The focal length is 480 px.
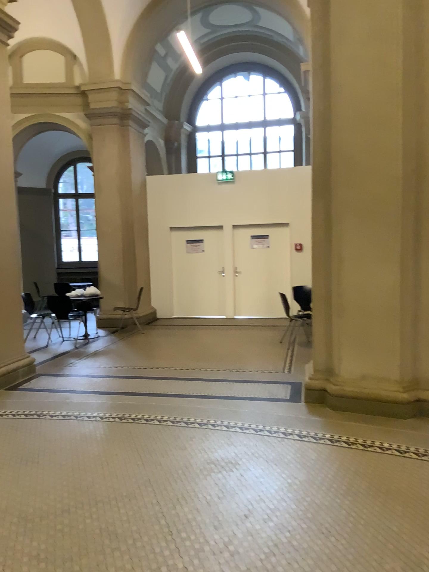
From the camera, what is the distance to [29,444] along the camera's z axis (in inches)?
148

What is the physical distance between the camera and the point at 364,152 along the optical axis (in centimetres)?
414

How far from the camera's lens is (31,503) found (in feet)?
9.47

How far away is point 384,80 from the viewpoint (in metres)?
4.05

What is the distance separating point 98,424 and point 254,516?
75.5 inches

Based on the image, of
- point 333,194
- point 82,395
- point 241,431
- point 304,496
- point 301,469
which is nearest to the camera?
point 304,496

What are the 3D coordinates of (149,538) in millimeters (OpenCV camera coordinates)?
(-345, 1333, 2504)

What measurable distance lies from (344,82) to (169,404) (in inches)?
131

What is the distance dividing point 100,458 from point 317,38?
3.97m

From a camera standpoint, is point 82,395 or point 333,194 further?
point 82,395

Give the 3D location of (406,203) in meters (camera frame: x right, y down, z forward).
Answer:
(1.62, -0.69, 4.05)

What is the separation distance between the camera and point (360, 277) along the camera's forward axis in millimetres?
4242

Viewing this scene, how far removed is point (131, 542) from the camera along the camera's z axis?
8.09ft

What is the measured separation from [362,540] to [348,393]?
6.47ft

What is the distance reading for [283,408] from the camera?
4.41 metres

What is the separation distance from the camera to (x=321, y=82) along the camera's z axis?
14.1ft

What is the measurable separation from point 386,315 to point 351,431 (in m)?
1.05

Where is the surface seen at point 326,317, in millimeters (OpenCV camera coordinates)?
(1070, 318, 4609)

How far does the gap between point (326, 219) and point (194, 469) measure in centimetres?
254

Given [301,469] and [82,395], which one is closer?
[301,469]

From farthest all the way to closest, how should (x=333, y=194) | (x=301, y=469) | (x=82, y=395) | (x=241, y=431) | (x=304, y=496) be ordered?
(x=82, y=395)
(x=333, y=194)
(x=241, y=431)
(x=301, y=469)
(x=304, y=496)

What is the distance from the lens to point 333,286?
453 cm
